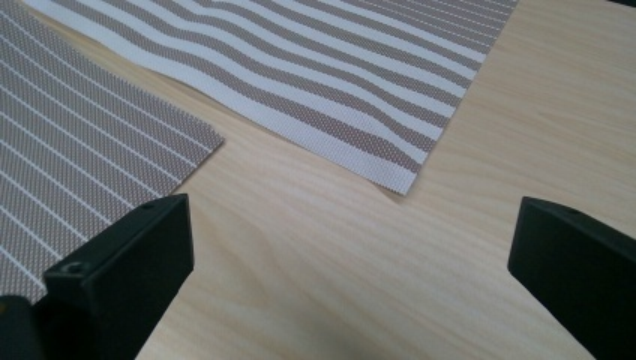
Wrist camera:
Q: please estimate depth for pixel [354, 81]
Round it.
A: About 0.23 metres.
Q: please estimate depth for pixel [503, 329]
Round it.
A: About 0.14 metres.
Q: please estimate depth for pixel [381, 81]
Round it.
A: About 0.23 metres.
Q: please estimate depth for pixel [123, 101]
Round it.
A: About 0.22 metres.
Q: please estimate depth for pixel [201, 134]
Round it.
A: About 0.20 metres.
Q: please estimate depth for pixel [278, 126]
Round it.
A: About 0.21 metres.
